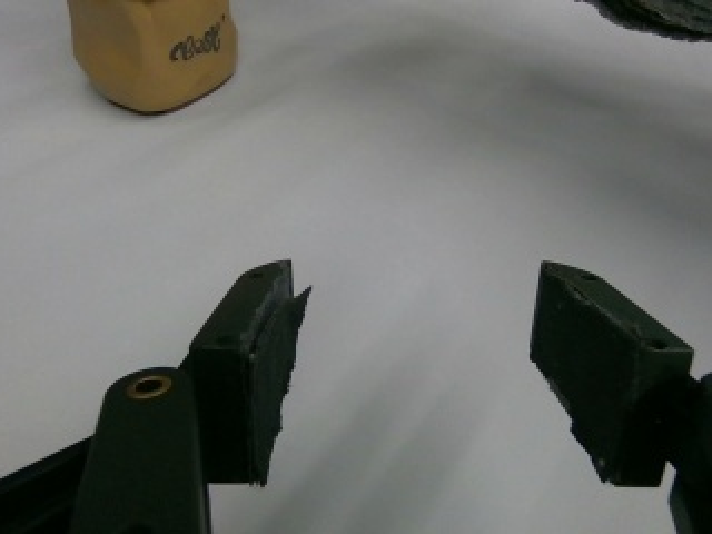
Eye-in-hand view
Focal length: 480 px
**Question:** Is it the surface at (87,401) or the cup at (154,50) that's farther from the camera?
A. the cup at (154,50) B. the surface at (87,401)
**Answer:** A. the cup at (154,50)

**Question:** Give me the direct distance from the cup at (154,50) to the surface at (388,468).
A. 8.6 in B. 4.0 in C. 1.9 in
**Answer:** A. 8.6 in

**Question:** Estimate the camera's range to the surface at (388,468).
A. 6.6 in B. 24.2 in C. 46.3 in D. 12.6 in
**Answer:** A. 6.6 in

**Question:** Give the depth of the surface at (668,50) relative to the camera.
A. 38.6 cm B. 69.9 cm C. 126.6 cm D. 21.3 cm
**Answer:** A. 38.6 cm

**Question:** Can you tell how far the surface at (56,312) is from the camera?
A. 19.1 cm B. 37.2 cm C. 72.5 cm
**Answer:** A. 19.1 cm

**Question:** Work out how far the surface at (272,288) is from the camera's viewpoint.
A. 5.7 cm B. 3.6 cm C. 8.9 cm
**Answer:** C. 8.9 cm

